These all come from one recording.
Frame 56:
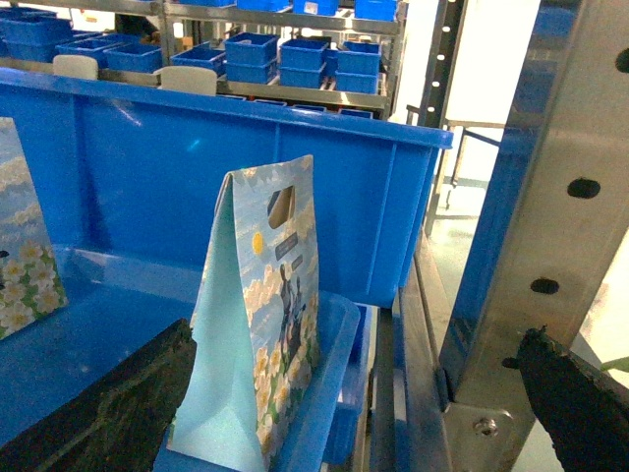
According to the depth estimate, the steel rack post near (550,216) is seventeen centimetres from the camera.
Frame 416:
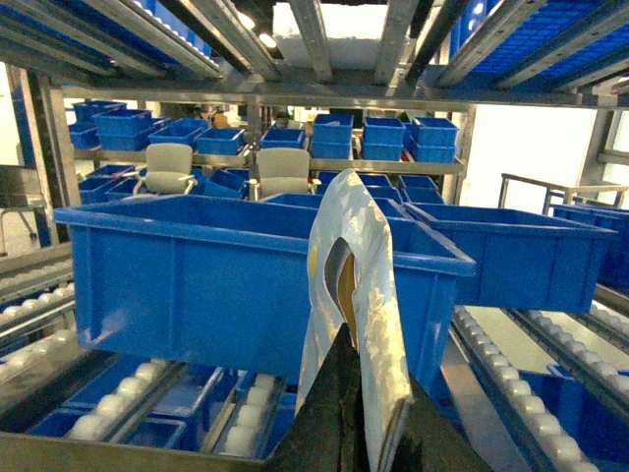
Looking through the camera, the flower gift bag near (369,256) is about nine centimetres away.
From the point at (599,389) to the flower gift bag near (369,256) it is sixty-five centimetres.
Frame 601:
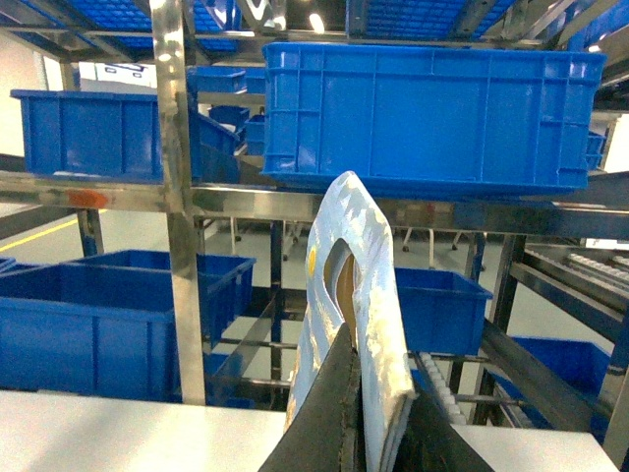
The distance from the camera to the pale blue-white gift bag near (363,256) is ten centimetres.
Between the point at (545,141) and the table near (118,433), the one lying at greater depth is the table near (118,433).
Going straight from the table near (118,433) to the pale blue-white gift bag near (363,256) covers sixty-two centimetres.
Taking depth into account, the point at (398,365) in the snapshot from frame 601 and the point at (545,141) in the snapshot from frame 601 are fifty-one centimetres apart.
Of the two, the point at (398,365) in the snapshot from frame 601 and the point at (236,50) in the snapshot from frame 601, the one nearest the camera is the point at (398,365) in the snapshot from frame 601.
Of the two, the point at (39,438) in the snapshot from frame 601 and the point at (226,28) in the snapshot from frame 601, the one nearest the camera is the point at (39,438) in the snapshot from frame 601.
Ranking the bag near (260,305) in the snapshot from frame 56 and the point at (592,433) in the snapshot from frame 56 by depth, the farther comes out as the bag near (260,305) in the snapshot from frame 56.
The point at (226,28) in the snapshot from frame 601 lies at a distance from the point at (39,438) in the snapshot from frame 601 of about ninety-six centimetres.
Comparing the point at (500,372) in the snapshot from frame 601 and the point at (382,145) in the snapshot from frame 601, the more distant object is the point at (500,372) in the snapshot from frame 601.
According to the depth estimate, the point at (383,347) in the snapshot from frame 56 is thirty-five centimetres from the camera.
